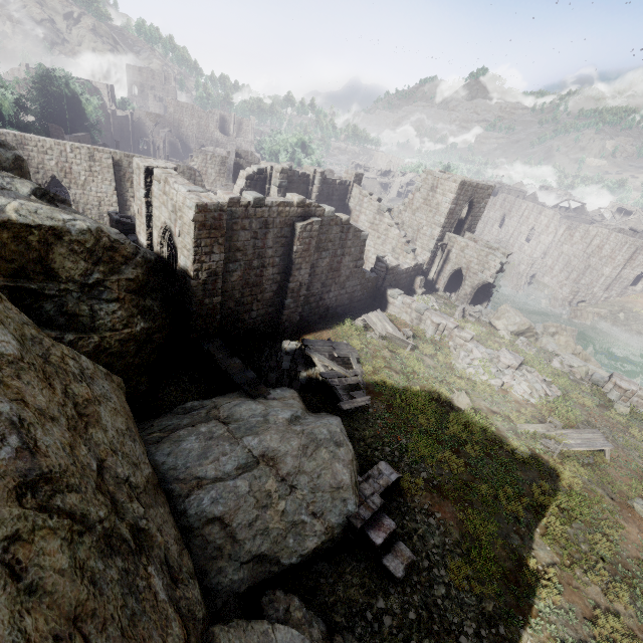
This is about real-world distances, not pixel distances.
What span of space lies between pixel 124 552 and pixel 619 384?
986 inches

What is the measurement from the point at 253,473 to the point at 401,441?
6.54m

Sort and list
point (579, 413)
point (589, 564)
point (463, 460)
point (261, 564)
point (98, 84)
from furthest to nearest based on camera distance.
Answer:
point (98, 84)
point (579, 413)
point (463, 460)
point (589, 564)
point (261, 564)

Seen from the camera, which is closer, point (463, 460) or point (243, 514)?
point (243, 514)

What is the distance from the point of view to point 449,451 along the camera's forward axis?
512 inches

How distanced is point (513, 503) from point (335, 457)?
6.74 metres

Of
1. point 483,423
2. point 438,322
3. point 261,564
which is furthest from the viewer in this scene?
point 438,322

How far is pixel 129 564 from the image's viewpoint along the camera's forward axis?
17.0 feet

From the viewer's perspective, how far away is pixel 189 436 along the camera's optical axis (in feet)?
31.4

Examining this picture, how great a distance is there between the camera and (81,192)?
28484 millimetres

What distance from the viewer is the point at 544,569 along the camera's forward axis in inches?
374

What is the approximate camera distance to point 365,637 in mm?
7488

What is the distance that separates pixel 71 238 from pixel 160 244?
626 centimetres

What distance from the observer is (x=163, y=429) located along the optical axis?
33.3 ft

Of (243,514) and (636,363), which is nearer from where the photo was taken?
(243,514)

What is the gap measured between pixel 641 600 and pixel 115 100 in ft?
338

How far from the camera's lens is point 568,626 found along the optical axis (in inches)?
330

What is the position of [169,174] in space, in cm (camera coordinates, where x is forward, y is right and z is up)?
(1348, -638, 617)

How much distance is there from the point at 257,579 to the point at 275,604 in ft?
2.61

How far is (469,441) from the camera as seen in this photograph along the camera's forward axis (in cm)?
1366

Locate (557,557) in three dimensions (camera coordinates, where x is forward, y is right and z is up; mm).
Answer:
(9945, 7288, -7288)

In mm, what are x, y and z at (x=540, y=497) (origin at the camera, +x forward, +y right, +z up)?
(11578, 7870, -6350)
